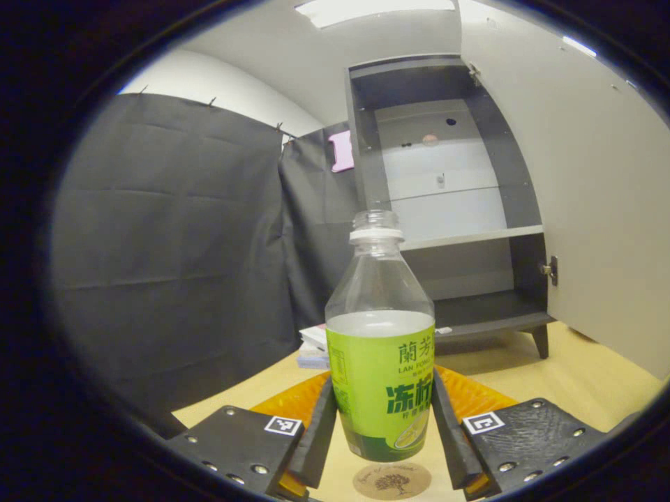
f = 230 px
Input: the bottle near 382,348 further than 4 centimeters from cam
(Y/N)
Output: Y
Input: Quick one: depth of point 532,320? Report lengths in cm.
Output: 10.2
Input: Camera-to-point 257,196 range? Report lengths in cm.
Output: 40.2
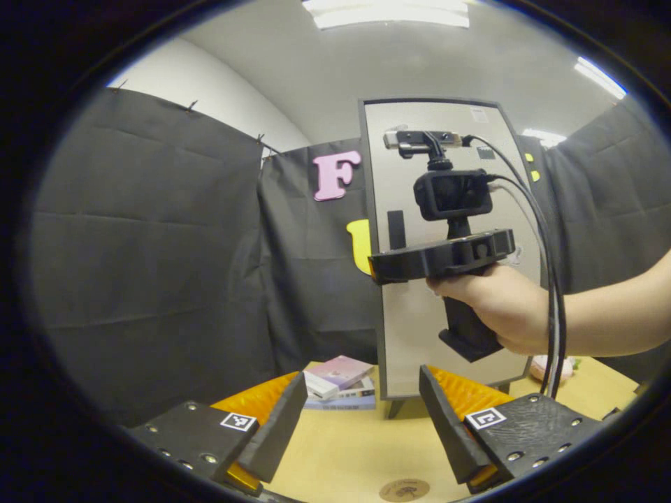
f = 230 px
Input: the pale door near 421,328 further than 33 centimeters from cam
(Y/N)
Output: Y
Input: Quick one: depth of point 318,358? Report lengths in cm.
Output: 108.9
Input: Camera-to-point 291,156 range? Report lengths in cm.
Output: 136.5
